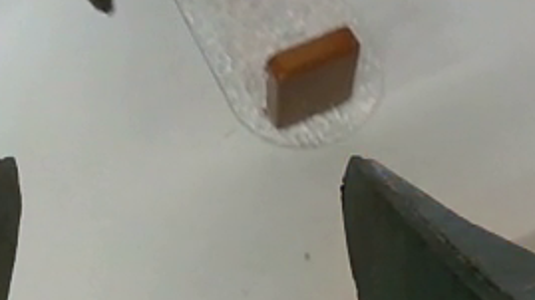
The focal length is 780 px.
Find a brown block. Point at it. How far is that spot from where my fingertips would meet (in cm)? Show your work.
Where the fingertips would meet: at (179, 174), depth ≈ 14.9 cm
Brown block: at (311, 72), depth ≈ 49.7 cm
Ahead = object depth - fingertip depth = 49.7 - 14.9 = 34.8 cm
Right of the fingertips ≈ 8.1 cm
Down from the fingertips ≈ -2.6 cm
Distance = √(ahead² + right² + down²) = √(34.8² + 8.1² + (-2.6)²) = 35.8 cm
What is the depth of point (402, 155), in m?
0.54
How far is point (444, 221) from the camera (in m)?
0.11
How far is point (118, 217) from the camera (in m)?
0.54
